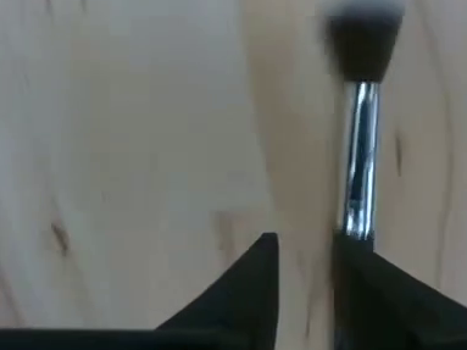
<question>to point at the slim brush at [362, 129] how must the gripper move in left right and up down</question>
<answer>right: 0.020 meters / up: 0.026 meters</answer>
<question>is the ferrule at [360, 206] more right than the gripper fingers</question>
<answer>yes</answer>
